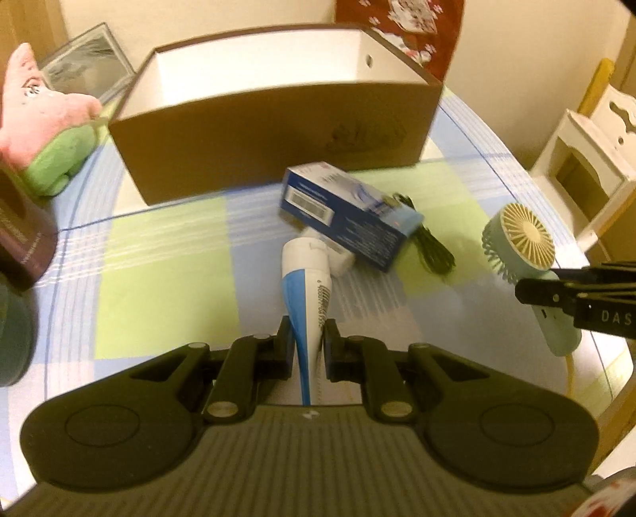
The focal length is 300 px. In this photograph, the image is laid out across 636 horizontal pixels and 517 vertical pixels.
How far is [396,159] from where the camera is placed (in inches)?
13.42

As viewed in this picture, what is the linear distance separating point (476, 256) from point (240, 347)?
27.8cm

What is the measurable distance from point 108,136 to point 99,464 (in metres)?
0.531

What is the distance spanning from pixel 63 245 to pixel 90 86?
370mm

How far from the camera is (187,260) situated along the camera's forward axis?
274 mm

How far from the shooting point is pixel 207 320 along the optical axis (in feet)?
0.791

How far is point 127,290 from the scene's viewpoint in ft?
0.828

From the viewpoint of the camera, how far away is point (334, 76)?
464 millimetres

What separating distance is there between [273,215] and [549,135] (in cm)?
151.7

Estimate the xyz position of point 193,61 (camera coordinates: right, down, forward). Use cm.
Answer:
(-18.7, -30.6, 37.9)

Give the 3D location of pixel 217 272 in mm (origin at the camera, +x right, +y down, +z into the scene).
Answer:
(-87, 19, 268)

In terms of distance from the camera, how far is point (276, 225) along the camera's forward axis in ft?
0.986

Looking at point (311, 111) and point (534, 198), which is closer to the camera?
point (311, 111)

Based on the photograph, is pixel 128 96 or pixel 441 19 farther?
pixel 441 19

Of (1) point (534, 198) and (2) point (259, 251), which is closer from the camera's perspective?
(2) point (259, 251)

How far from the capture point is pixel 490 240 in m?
0.199

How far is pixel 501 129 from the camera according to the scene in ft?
3.142

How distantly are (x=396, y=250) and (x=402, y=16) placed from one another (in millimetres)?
462

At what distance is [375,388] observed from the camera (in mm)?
70

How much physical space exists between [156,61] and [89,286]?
348 millimetres

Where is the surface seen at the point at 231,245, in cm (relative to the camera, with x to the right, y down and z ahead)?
(-7.7, -0.7, 28.6)

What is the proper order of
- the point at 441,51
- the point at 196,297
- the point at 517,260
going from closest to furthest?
the point at 517,260
the point at 196,297
the point at 441,51

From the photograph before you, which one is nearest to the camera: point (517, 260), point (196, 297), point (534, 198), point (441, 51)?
point (517, 260)
